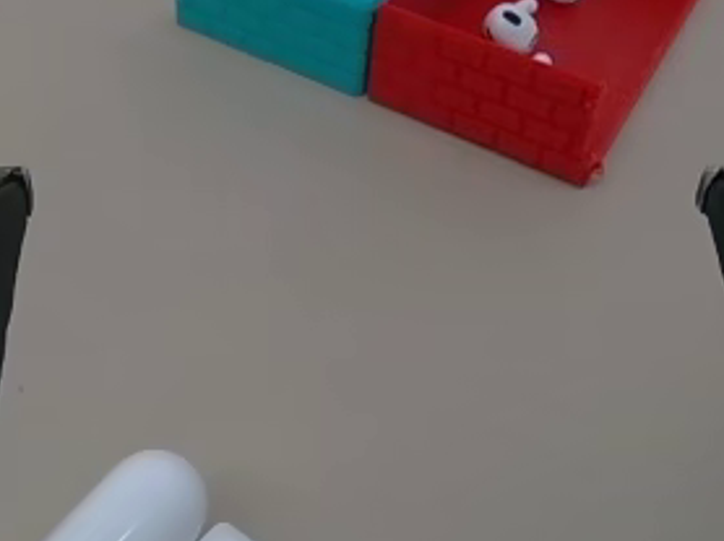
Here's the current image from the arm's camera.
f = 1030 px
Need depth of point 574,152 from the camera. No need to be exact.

28 cm

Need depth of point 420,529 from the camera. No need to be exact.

21 cm

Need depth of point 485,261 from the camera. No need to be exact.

26 cm

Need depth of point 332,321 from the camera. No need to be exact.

24 cm

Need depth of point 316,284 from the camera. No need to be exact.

25 cm

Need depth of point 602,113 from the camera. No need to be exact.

28 cm

